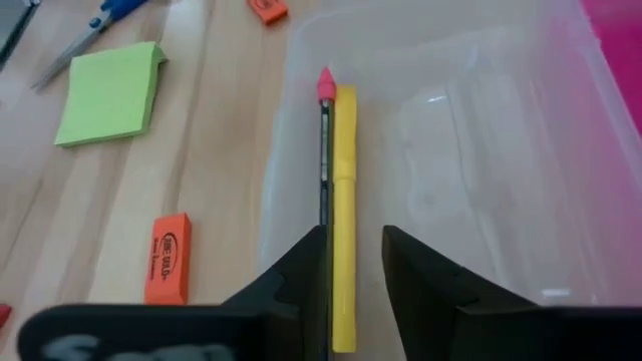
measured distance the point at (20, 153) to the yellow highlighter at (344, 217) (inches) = 10.6
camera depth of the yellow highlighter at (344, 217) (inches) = 6.0
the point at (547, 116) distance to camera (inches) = 6.1
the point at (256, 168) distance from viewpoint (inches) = 7.5
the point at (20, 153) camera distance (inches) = 9.9
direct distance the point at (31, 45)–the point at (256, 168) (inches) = 12.6
